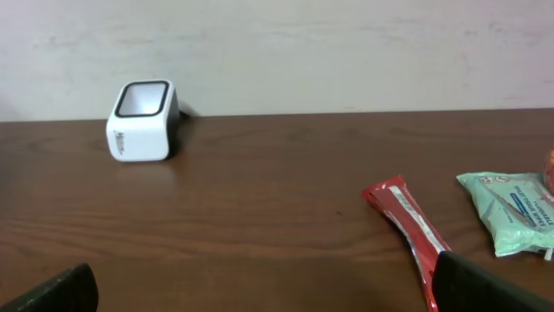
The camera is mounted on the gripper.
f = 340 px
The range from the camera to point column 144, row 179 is 44.8 centimeters.
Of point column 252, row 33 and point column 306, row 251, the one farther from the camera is point column 252, row 33.
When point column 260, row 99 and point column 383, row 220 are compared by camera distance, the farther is point column 260, row 99.
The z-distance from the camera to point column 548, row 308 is 6.7 centimeters.
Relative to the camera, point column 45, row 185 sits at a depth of 44.0 centimeters.
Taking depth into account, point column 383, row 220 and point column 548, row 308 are 30.9 centimeters apart.
